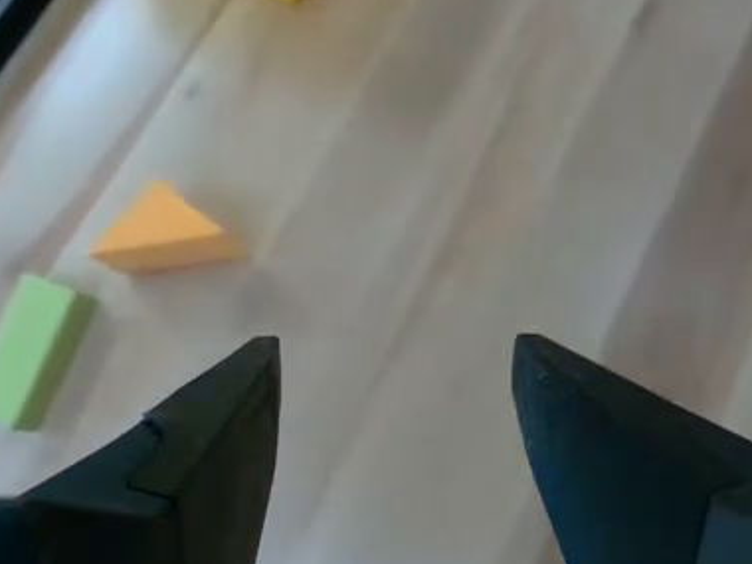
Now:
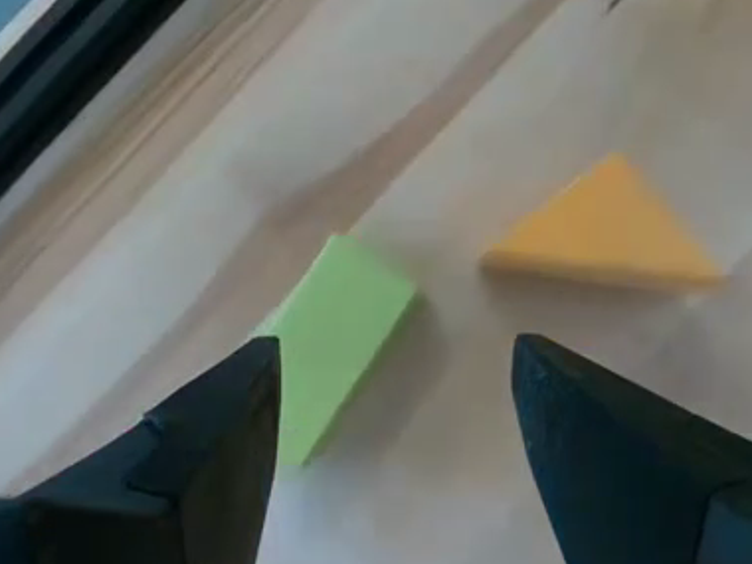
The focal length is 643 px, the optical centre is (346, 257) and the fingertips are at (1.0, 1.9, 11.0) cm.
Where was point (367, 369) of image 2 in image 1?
[52, 354]
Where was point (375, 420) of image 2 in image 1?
[74, 393]
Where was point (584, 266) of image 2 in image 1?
[149, 246]
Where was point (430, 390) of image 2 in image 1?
[106, 363]
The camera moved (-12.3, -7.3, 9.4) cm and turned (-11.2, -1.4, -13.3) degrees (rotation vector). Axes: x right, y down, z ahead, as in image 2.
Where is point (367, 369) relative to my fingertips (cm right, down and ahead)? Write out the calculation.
In image 1: (52, 354)
Lens distortion: small
Without the rotation = (52, 354) rotated by (11.2, 1.4, 13.3) degrees = (71, 161)
Parallax in x = 71 − 367 = -296 px
Pixels from centre = 71 − 346 = -275 px
Depth = (focal length × move right − pixels from centre × move ahead) ÷ parallax = (643 × (-12.3) − (-275) × 9.4) ÷ (-296) = (-7908.9 − (-2585)) ÷ (-296) = -5323.9 ÷ (-296) = 18.0 cm
Right of the camera = (x − centre x) × depth ÷ focal length = (367 − 346) × 18.0 ÷ 643 = 0.6 cm
Down from the camera = (y − centre y) × depth ÷ focal length = (369 − 257) × 18.0 ÷ 643 = 3.1 cm
Offset = (right, down, depth) − fingertips = (0.6, 3.1, 18.0) − (1.0, 1.9, 11.0) = (-0.4, 1.2, 7.0) cm
If I closed now, would that point be between the fingertips? no
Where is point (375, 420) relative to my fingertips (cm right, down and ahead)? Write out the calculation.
In image 1: (74, 393)
Lens distortion: small
Without the rotation = (74, 393) rotated by (11.2, 1.4, 13.3) degrees = (86, 203)
Parallax in x = 86 − 375 = -289 px
Pixels from centre = 86 − 346 = -260 px
Depth = (focal length × move right − pixels from centre × move ahead) ÷ parallax = (643 × (-12.3) − (-260) × 9.4) ÷ (-289) = (-7908.9 − (-2444)) ÷ (-289) = -5464.9 ÷ (-289) = 18.9 cm
Right of the camera = (x − centre x) × depth ÷ focal length = (375 − 346) × 18.9 ÷ 643 = 0.9 cm
Down from the camera = (y − centre y) × depth ÷ focal length = (420 − 257) × 18.9 ÷ 643 = 4.8 cm
Offset = (right, down, depth) − fingertips = (0.9, 4.8, 18.9) − (1.0, 1.9, 11.0) = (-0.1, 2.9, 7.9) cm
If I closed now, would that point be between the fingertips? no
